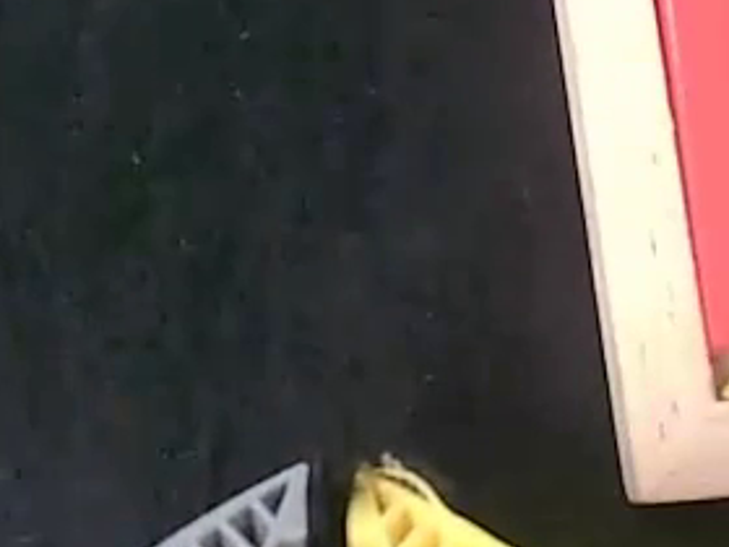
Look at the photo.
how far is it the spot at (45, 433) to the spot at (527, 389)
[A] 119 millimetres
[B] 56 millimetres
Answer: [B]
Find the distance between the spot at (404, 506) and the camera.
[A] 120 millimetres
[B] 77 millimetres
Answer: [A]
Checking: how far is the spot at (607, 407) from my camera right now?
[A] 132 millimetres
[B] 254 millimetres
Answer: [A]
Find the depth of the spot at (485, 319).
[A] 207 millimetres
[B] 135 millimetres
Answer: [B]
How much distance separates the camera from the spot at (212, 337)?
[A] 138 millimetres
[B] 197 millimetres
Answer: [A]
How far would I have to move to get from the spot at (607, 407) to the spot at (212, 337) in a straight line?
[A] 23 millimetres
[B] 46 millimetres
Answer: [B]
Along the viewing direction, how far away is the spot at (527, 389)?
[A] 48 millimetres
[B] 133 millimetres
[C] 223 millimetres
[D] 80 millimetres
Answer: [B]
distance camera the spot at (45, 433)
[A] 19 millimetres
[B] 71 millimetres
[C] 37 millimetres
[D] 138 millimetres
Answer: [D]
